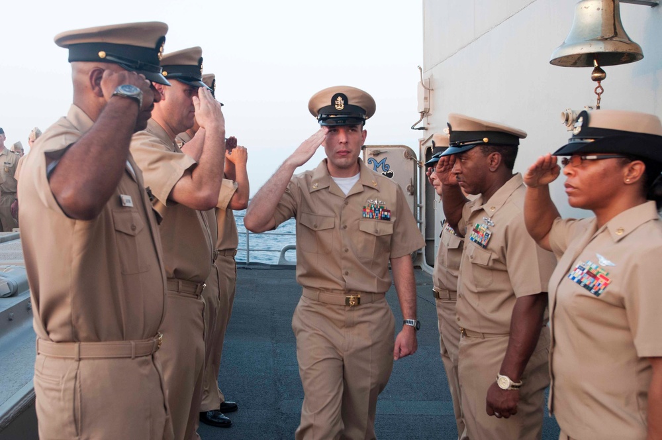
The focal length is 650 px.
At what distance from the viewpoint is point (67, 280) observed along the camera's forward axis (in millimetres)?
2031

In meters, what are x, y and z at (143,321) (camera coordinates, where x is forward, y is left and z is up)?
(2.24, 0.64, -0.35)

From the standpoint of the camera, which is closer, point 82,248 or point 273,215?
point 82,248

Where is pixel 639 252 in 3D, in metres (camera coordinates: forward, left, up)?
(2.06, -0.97, -0.10)

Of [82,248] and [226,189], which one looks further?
[226,189]

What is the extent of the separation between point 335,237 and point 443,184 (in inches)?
28.5

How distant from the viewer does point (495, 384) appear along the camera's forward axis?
2947 millimetres

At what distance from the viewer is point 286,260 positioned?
13.8 metres

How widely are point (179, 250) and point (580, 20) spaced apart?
2.75m

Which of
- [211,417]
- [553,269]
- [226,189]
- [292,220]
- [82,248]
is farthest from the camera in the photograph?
[292,220]

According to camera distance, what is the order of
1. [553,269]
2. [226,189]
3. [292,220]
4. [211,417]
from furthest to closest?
[292,220]
[211,417]
[226,189]
[553,269]

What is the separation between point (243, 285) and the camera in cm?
1082

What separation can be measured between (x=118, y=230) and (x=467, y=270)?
6.13ft

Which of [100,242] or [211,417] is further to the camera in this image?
[211,417]

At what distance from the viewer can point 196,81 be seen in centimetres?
340

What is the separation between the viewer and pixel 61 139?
2016mm

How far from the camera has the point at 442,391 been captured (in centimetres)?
562

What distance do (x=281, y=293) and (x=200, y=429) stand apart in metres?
5.38

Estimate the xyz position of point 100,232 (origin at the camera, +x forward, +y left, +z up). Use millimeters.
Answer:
(2104, 741, -39)

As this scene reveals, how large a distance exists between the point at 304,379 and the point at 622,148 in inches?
81.8

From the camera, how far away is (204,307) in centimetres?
351

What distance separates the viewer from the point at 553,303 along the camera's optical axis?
2359 mm

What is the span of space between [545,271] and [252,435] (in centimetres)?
256
